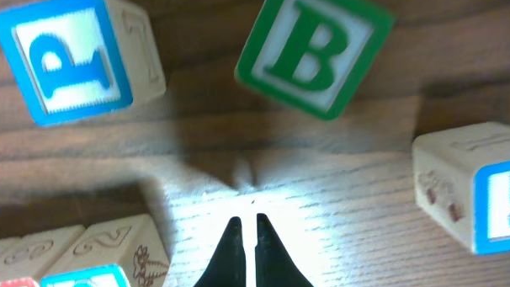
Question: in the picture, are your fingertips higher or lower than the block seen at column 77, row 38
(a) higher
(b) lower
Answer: (b)

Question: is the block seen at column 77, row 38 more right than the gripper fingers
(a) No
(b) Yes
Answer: (a)

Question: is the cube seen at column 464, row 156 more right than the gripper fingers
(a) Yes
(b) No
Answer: (a)

